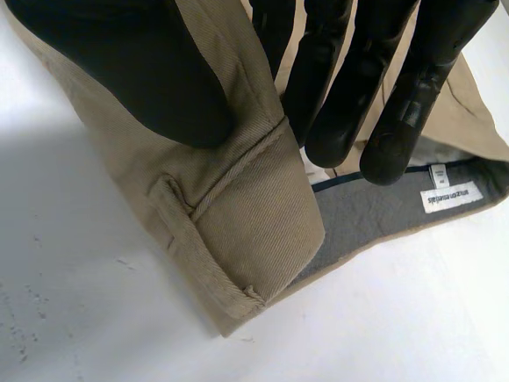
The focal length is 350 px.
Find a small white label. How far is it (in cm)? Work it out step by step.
Position in the image: (440, 177)
Opposite edges: (436, 164), (441, 187)
Apparent size = √((441 − 436)² + (187 − 164)²) = 24 px
Real size ≈ 1.8 cm
Distance = focal length × real size / apparent size = 350 × 1.8 / 24 = 26.2 cm
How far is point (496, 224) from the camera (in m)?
0.32
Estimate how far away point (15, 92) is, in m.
0.14
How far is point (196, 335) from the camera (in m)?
0.14
